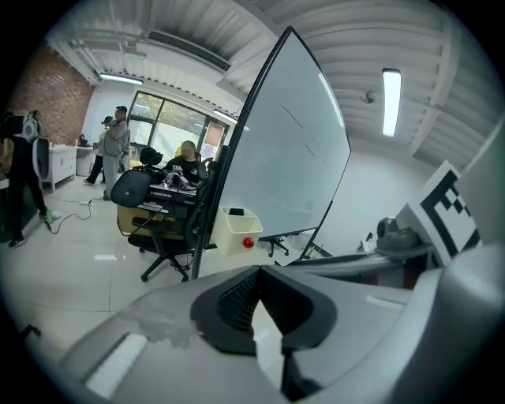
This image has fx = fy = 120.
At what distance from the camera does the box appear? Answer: 35.7 cm
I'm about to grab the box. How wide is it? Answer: 13.3 cm
